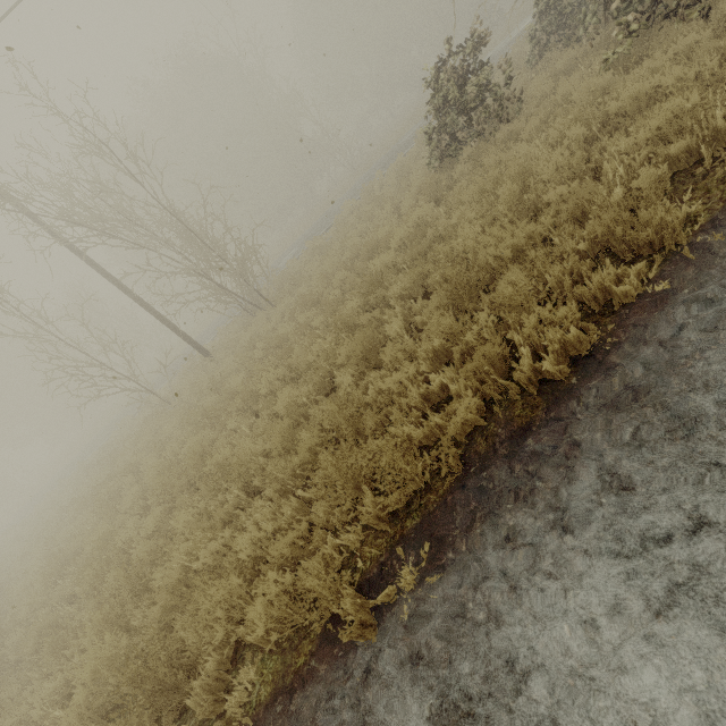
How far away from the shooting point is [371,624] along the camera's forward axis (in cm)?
305

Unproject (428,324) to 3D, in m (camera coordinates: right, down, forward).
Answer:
(0.96, -0.56, 5.33)

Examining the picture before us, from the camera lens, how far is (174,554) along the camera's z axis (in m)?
4.96

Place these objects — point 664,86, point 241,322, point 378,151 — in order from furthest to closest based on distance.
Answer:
point 378,151, point 241,322, point 664,86

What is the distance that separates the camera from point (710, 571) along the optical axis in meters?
2.07

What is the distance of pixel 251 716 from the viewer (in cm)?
326

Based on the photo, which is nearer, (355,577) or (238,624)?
(355,577)

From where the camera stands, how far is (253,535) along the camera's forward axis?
466 centimetres

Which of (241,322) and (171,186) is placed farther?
(171,186)

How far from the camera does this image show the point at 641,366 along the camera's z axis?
306 cm

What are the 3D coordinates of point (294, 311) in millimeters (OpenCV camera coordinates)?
(-2049, -1541, 10836)

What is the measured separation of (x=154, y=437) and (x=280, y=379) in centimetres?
723

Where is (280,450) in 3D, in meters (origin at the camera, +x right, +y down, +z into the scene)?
(-1.22, 1.30, 5.37)

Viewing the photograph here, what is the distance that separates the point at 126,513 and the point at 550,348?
10570 millimetres

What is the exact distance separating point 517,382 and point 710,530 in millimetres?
1832

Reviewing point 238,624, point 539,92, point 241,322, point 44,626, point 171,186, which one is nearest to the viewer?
point 238,624

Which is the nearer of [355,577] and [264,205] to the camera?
[355,577]

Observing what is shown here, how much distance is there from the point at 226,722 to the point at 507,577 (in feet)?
9.85

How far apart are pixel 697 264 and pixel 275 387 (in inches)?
252

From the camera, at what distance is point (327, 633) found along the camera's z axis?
331cm

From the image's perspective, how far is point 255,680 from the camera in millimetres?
3479

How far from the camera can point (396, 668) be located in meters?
2.78
